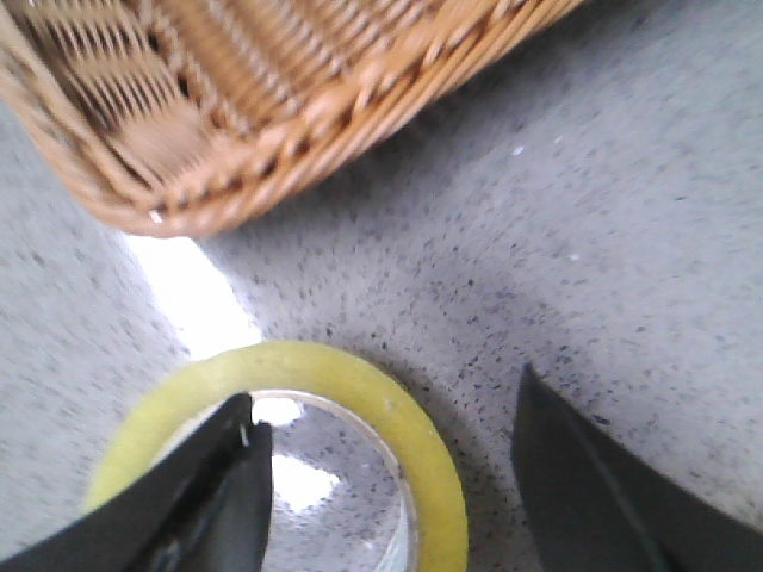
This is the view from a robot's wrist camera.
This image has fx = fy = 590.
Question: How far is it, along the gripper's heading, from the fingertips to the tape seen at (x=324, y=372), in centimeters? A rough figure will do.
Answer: 5 cm

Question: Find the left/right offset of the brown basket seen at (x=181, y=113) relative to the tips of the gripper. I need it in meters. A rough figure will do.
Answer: left 0.07 m

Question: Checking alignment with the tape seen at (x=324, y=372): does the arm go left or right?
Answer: left

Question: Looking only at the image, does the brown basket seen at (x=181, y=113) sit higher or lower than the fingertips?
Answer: higher

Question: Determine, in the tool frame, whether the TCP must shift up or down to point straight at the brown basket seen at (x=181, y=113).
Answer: up

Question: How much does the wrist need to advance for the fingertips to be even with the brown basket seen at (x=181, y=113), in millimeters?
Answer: 106 mm

